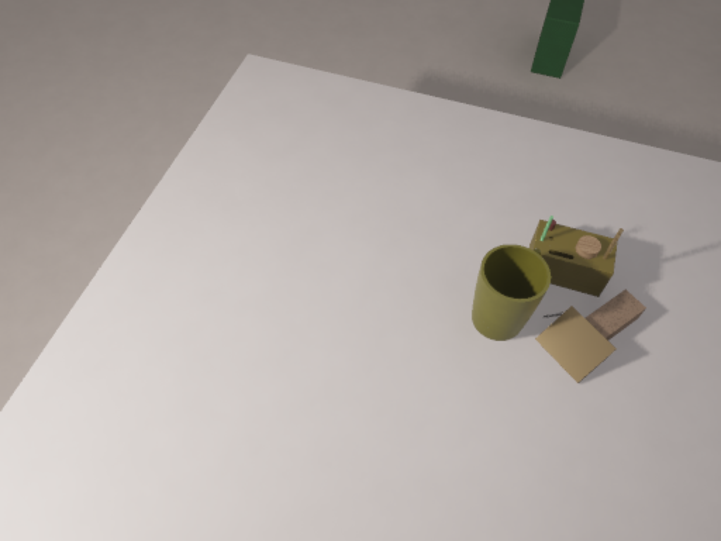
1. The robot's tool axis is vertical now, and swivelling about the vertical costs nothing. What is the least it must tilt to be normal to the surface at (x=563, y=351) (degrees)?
about 32 deg
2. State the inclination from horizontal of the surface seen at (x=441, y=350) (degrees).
about 0 deg
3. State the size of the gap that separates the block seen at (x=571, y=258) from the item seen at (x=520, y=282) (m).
about 0.011 m
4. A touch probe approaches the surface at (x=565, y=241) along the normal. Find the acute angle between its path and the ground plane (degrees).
about 90 deg
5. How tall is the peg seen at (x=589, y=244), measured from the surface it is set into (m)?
about 0.013 m
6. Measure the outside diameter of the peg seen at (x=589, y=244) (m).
about 0.034 m
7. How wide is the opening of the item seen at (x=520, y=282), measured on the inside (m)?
about 0.086 m
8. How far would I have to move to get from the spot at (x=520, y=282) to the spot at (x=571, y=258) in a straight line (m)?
about 0.094 m
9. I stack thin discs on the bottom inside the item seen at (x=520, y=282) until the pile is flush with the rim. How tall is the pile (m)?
about 0.123 m
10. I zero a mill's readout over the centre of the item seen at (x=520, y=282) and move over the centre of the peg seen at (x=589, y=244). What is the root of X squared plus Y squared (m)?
about 0.158 m
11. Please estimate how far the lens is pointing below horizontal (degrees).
about 56 deg
